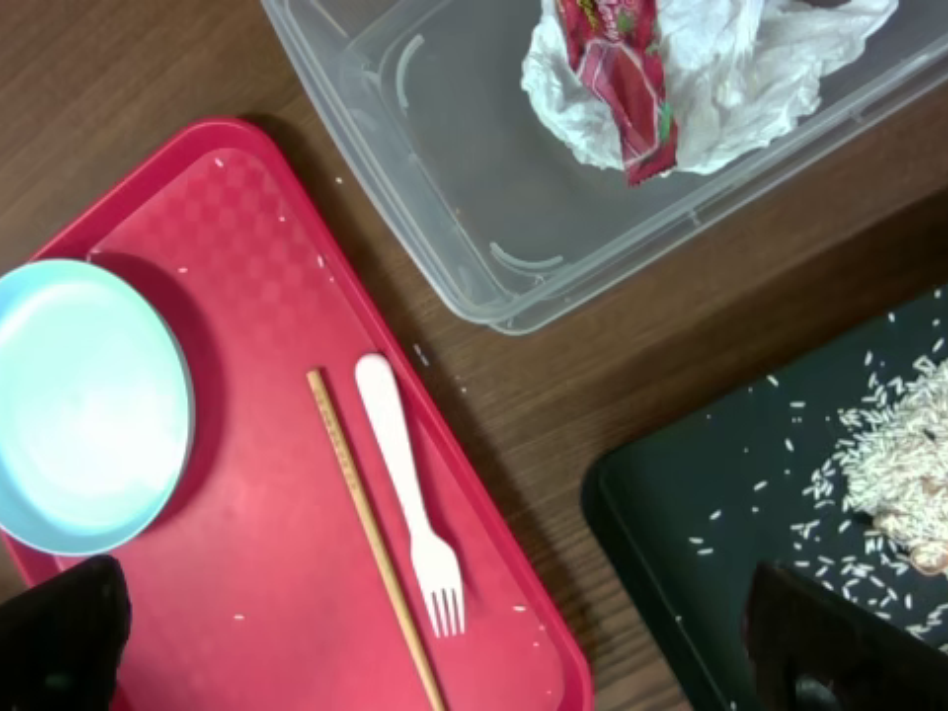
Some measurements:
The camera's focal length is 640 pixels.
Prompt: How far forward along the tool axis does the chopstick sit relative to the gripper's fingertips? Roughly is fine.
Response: Estimated 0.26 m.

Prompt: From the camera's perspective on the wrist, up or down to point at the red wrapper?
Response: Shift up, then it points at the red wrapper.

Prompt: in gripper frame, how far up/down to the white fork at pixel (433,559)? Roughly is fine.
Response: Move 0.18 m down.

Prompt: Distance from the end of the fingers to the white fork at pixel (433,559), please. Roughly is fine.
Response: That's about 0.27 m.

